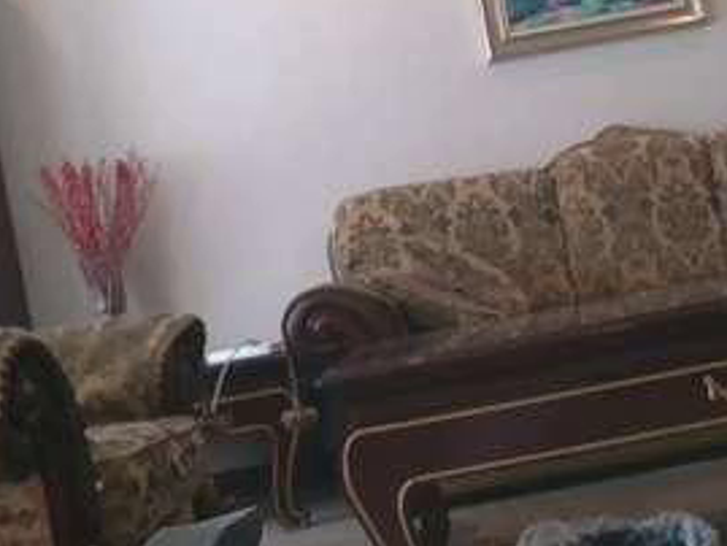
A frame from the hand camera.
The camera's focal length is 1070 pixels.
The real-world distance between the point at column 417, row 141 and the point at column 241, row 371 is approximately 4.0 ft.
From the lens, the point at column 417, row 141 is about 12.4 ft away.
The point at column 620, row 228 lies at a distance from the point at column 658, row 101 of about 2.0 ft.
